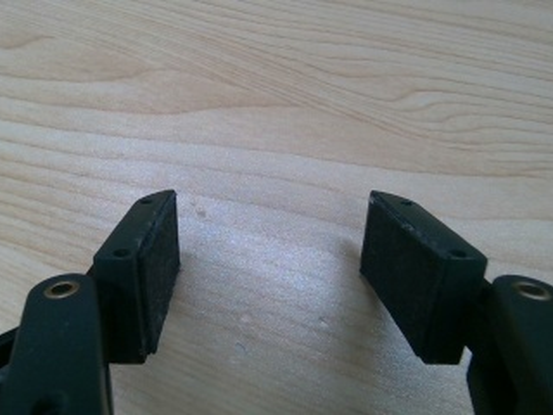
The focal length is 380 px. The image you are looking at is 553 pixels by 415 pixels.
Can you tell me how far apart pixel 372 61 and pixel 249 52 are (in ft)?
0.163

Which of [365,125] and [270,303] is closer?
[270,303]

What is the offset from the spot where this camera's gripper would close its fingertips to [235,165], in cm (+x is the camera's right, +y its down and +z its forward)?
(-1.2, -2.1, 1.3)

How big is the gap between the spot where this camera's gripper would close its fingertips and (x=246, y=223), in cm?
0.8

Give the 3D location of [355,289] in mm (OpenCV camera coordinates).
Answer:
(22, 23, 109)

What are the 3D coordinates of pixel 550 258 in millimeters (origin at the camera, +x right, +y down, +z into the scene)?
(81, 15, 119)

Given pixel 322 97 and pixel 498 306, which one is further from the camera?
pixel 322 97

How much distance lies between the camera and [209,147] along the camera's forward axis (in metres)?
0.129

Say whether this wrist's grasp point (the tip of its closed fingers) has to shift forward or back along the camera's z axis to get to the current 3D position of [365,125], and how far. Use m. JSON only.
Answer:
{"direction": "forward", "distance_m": 0.026}

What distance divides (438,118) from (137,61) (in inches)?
4.64

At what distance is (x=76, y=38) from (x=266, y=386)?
0.153 m

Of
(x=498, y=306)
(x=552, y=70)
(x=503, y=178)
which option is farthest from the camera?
(x=552, y=70)

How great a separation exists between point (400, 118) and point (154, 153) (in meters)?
0.089

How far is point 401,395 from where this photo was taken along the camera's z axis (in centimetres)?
9.6

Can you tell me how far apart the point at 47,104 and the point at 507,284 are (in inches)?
5.92

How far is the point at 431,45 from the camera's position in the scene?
0.532 ft

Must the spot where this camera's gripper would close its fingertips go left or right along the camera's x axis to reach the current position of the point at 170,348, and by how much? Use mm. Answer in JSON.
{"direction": "left", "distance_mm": 26}

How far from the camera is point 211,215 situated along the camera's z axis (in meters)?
0.116

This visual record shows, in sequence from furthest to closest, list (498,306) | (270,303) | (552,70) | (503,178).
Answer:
1. (552,70)
2. (503,178)
3. (270,303)
4. (498,306)

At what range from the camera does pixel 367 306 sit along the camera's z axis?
10.6 cm

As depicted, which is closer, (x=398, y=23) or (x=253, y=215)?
(x=253, y=215)

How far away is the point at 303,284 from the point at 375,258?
0.96 inches

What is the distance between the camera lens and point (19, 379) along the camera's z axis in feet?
0.143

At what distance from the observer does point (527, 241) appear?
0.121m

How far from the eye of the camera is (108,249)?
65 millimetres

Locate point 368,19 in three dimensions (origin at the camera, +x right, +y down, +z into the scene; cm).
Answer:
(4.0, -8.2, 16.8)

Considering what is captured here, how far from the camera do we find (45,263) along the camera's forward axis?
10.5 cm
